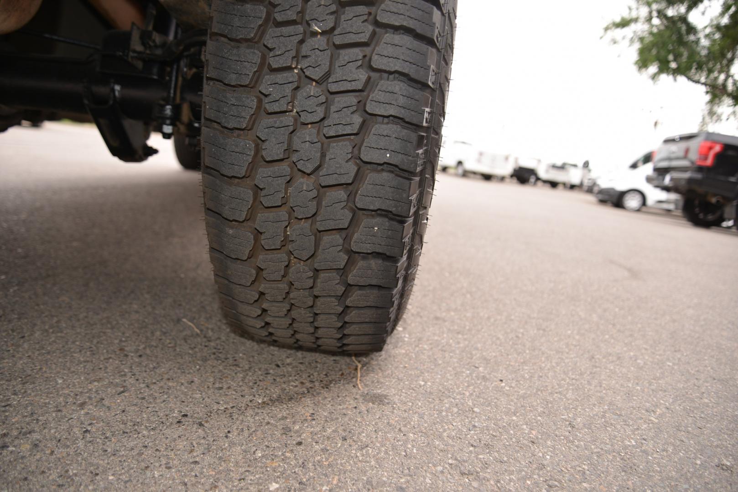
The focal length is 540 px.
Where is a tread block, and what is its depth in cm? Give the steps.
Location: (398, 102)
Opposite edges: (370, 95), (428, 107)
Span in the image = sqrt((428 - 370)^2 + (107 - 95)^2) = 59 px
Actual span: about 5.5 cm
Depth = focal length * actual span / span in the image = 540 * 5.5 / 59 = 50.3 cm
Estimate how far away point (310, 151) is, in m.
0.499
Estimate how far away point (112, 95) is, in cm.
59.3
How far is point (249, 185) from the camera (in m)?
0.507
